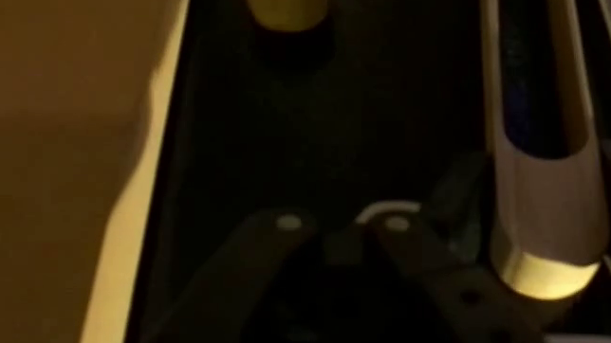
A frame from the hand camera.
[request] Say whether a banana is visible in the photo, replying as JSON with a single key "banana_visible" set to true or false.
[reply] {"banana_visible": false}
[request] How much farther from the viewer is the spot at 358,17 than the spot at 610,159 in cm?
[reply] About 7.2cm.
[request] I want to know how far the spot at 571,224 is from the spot at 610,159. [cm]
[reply] About 1.8cm.
[request] Give me the range from the camera to the spot at 571,224. [cm]
[reply] About 14.5cm.
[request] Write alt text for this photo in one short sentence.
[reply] A dim, blurry close-up of a dark gripper over a black surface, with a pale elongated object on the right and a brown area on the left.
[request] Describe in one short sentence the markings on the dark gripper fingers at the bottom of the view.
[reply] Each dark finger has a small, pale round spot near its tip.
